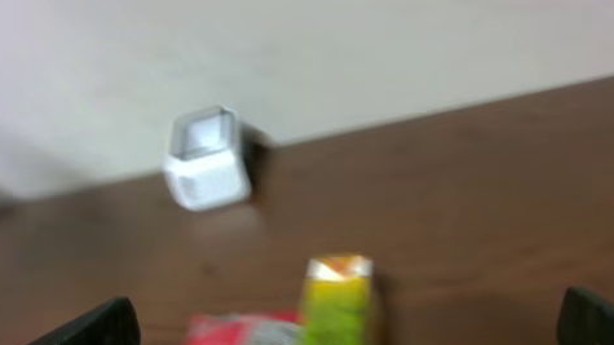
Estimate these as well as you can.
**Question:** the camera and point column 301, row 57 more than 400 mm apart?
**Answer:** yep

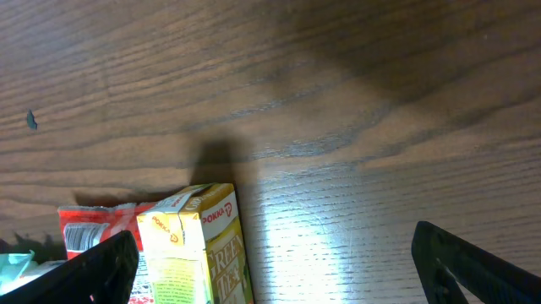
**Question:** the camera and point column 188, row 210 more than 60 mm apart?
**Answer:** yep

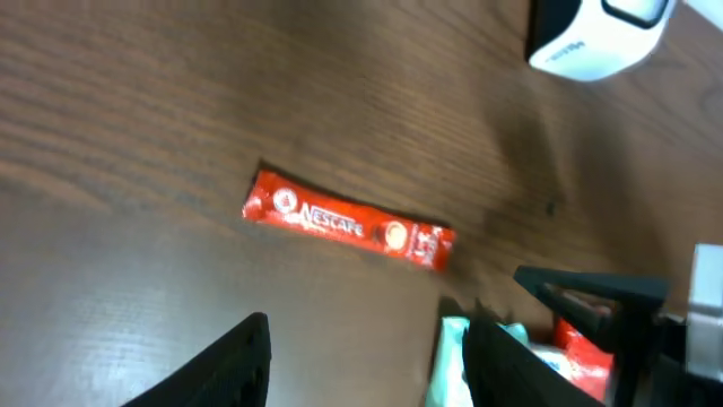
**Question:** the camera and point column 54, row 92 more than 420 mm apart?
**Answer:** nope

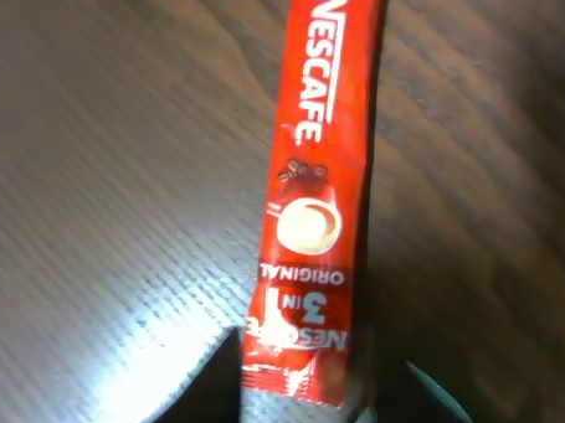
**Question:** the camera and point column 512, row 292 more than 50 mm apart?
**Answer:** yep

